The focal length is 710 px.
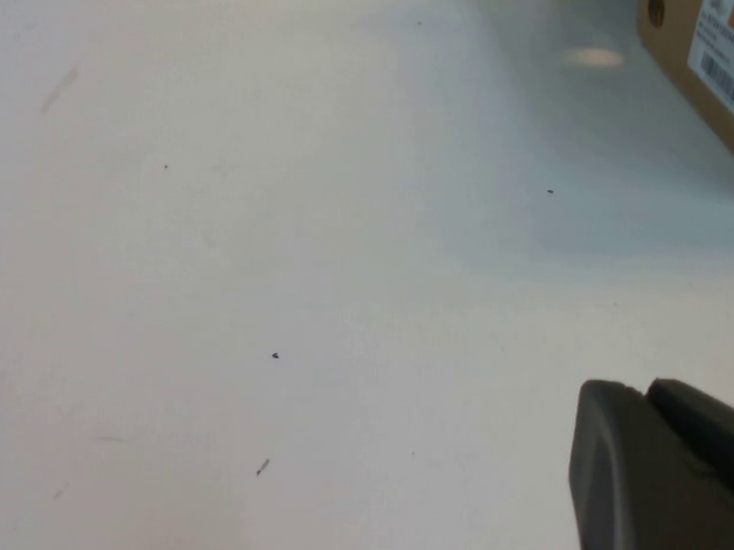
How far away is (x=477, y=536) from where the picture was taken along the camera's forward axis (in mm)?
215

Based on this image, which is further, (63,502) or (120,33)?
(120,33)

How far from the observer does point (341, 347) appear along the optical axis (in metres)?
0.272

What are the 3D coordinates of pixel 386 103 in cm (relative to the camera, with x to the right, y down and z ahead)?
(1.2, -10.0, 41.4)

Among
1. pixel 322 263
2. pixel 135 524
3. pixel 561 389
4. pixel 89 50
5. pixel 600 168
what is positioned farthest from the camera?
pixel 89 50

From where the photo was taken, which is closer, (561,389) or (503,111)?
(561,389)

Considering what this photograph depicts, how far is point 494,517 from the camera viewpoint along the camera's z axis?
22.0 cm

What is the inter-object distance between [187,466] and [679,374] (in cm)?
17.9

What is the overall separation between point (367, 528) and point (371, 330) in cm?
8.4

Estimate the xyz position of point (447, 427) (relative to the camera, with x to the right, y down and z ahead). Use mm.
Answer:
(28, 53, 245)

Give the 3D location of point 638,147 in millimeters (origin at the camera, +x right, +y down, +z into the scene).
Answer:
(143, -67, 378)

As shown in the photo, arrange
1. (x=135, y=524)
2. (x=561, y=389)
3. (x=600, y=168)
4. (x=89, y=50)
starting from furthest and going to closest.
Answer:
1. (x=89, y=50)
2. (x=600, y=168)
3. (x=561, y=389)
4. (x=135, y=524)

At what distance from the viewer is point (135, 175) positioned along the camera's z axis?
0.359 meters

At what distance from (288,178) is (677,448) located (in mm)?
289

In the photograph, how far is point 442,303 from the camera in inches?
11.44

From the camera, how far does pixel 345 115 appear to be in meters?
0.404

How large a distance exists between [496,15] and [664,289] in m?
0.287

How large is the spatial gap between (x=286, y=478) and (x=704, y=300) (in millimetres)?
183

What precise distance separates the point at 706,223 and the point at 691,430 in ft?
0.881

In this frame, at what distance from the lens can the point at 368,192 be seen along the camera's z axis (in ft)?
1.142

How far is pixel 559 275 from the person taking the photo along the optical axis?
0.302 metres

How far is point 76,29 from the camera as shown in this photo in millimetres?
485
